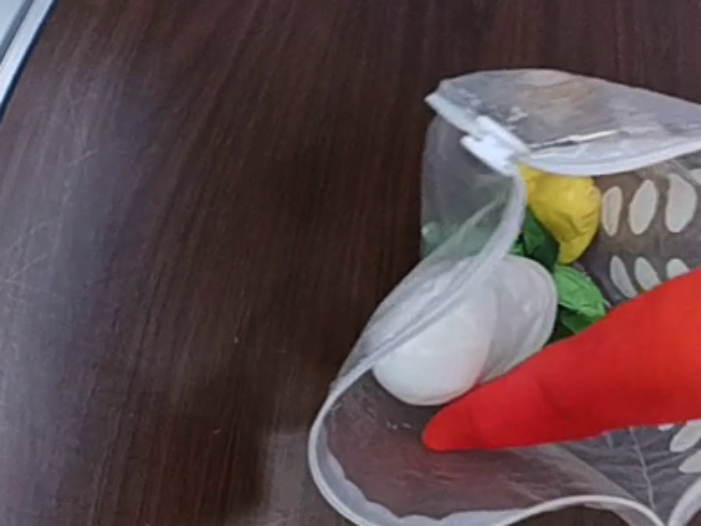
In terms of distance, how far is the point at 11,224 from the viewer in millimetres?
299

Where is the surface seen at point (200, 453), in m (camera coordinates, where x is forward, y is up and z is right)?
(0.305, -0.099, -0.080)

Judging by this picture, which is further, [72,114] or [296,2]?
[296,2]

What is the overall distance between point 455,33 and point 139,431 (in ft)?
1.074

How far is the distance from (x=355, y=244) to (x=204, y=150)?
103 mm

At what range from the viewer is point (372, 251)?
13.98 inches

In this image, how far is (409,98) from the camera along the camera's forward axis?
38.5 cm

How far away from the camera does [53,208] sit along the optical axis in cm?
30.7

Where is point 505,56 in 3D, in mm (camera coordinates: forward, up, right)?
(416, 150, 110)

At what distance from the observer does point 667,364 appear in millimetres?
136

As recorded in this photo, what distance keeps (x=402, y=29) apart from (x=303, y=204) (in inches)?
5.77

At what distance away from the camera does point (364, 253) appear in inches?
13.93

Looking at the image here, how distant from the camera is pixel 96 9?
33.6 centimetres

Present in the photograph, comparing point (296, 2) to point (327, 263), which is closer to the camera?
point (327, 263)

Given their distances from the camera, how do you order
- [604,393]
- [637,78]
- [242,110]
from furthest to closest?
[637,78] > [242,110] > [604,393]

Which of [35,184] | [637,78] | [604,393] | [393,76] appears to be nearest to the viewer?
[604,393]

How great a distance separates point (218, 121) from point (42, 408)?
0.186 m

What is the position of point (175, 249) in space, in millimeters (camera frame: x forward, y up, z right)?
(323, 7, -95)

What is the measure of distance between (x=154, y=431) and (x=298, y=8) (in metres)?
0.272

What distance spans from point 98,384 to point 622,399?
0.831 feet

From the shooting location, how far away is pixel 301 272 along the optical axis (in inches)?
13.42

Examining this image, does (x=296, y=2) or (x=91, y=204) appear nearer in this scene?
(x=91, y=204)

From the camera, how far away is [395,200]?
36.6 cm
